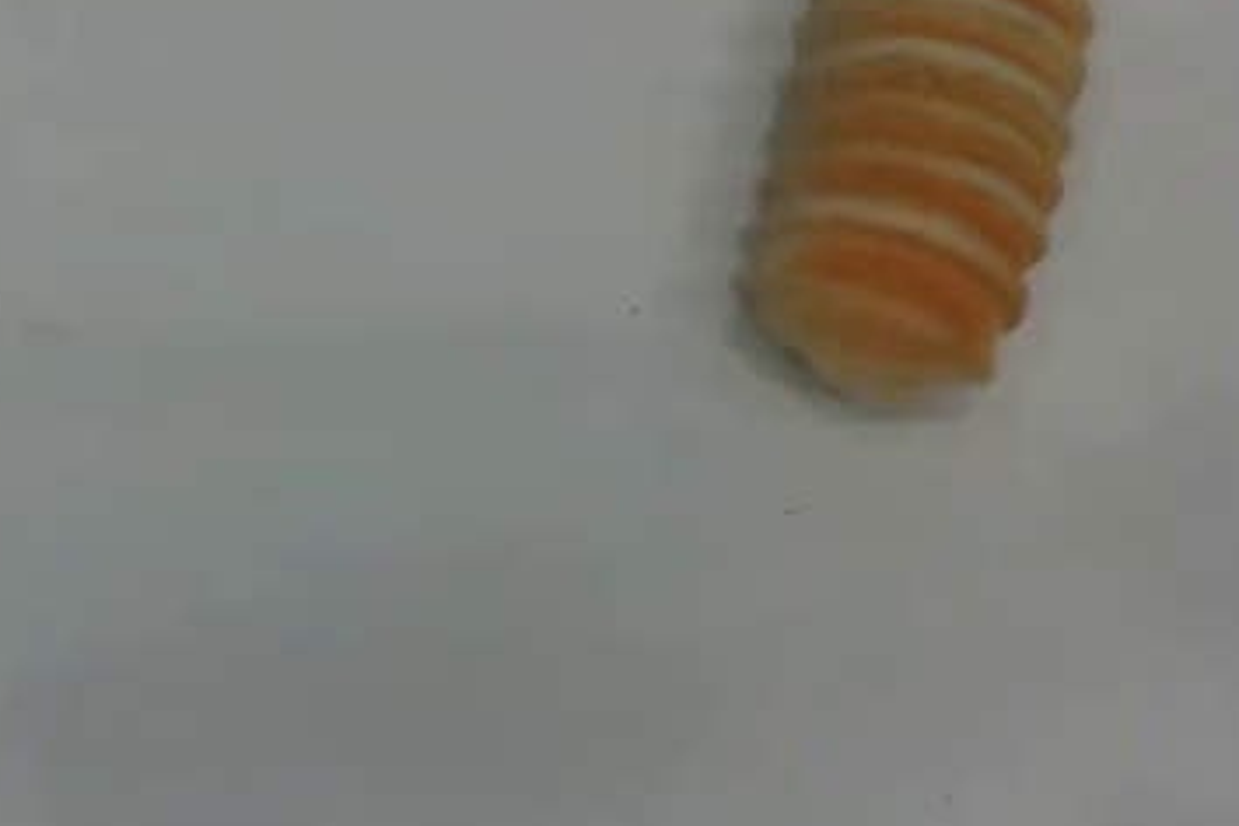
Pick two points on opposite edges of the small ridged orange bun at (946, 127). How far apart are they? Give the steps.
Real size ~ 6.2 cm
Opposite edges: (790, 94), (1067, 153)
Size in the image = sqrt((1067 - 790)**2 + (153 - 94)**2) = 283 px
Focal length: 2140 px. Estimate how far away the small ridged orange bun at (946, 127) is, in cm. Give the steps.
Depth = focal length * real size / size in the image = 2140 * 6.2 / 283 = 46.9 cm
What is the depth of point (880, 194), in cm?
46.0
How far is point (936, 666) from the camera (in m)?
0.455
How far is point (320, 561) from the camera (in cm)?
47.1
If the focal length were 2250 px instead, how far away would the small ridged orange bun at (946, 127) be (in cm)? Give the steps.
Depth = focal length * real size / size in the image = 2250 * 6.2 / 283 = 49.3 cm
